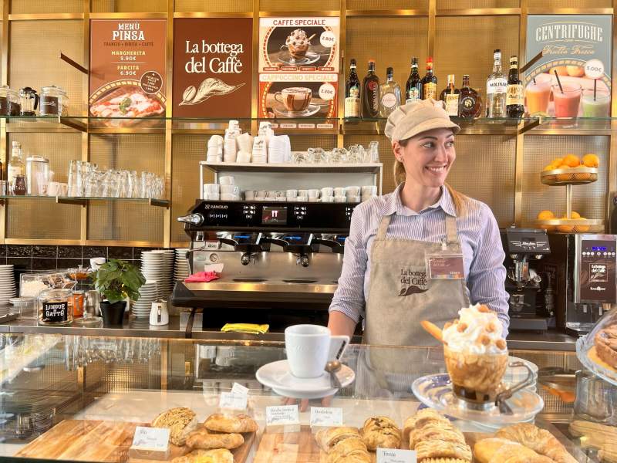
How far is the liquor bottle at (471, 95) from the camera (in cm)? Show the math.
Endpoints: (468, 75), (465, 119)
Real size ≈ 31.9 cm
Apparent size = √((468 - 465)² + (119 - 75)²) = 44 px
Focal length ≈ 480 px
Depth = focal length × real size / apparent size = 480 × 31.9 / 44 = 348.0 cm
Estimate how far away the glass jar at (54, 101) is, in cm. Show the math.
Endpoints: (53, 85), (53, 116)
Real size ≈ 23.0 cm
Apparent size = 116 - 85 = 31 px
Depth = focal length × real size / apparent size = 480 × 23.0 / 31 = 356.1 cm
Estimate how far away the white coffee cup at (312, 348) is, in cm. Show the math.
Endpoints: (284, 341), (349, 341)
Real size ≈ 13.4 cm
Apparent size = 349 - 284 = 65 px
Depth = focal length × real size / apparent size = 480 × 13.4 / 65 = 99.0 cm
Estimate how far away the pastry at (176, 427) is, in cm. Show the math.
Endpoints: (156, 417), (184, 444)
Real size ≈ 8.2 cm
Apparent size = √((184 - 156)² + (444 - 417)²) = 39 px
Depth = focal length × real size / apparent size = 480 × 8.2 / 39 = 100.9 cm
